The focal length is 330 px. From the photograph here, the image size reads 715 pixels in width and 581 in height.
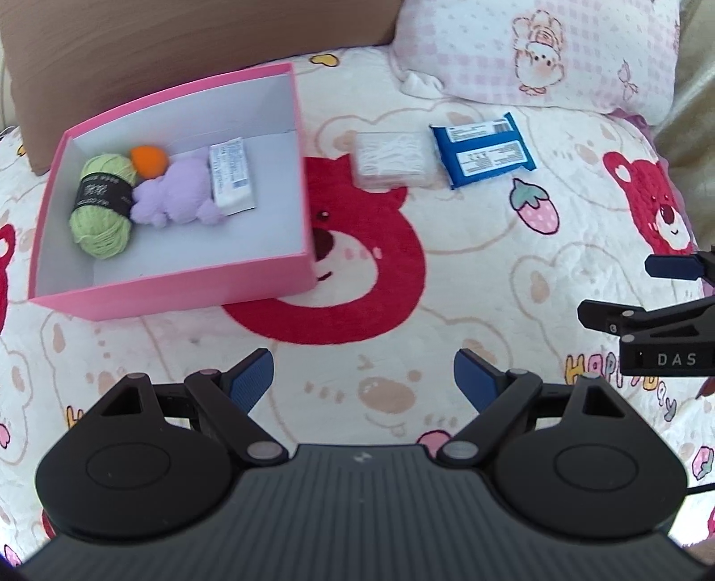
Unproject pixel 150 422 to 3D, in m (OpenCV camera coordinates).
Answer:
(-0.050, 0.034, 0.062)

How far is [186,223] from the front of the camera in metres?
0.333

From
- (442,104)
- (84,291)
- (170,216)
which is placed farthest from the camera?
(442,104)

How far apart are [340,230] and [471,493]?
314 mm

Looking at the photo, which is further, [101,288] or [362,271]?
[362,271]

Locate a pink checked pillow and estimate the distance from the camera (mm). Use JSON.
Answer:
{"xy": [536, 49], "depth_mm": 340}

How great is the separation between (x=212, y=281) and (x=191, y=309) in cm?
9.5

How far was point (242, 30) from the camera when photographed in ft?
1.060

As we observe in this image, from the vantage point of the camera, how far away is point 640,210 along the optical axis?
0.373 meters

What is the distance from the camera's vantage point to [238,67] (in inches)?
14.94

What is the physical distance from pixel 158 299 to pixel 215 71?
0.325 meters

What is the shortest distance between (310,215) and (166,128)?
0.669ft

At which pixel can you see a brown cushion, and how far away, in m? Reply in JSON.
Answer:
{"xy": [157, 49], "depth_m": 0.291}

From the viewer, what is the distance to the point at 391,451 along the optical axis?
60 mm

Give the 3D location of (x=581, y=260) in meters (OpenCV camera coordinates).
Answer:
(0.276, -0.021, 0.350)

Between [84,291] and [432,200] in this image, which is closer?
[84,291]

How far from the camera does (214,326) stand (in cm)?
30.8

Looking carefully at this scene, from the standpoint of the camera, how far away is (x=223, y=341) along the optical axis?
0.997 ft

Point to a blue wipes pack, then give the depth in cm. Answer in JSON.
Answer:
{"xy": [483, 154], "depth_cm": 36.5}

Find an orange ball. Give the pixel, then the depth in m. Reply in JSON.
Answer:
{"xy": [150, 159], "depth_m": 0.319}

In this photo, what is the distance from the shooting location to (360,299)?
1.071ft

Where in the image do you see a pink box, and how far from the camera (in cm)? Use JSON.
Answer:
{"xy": [179, 286], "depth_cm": 23.9}

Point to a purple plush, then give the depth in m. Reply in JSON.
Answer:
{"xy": [179, 192], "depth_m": 0.308}
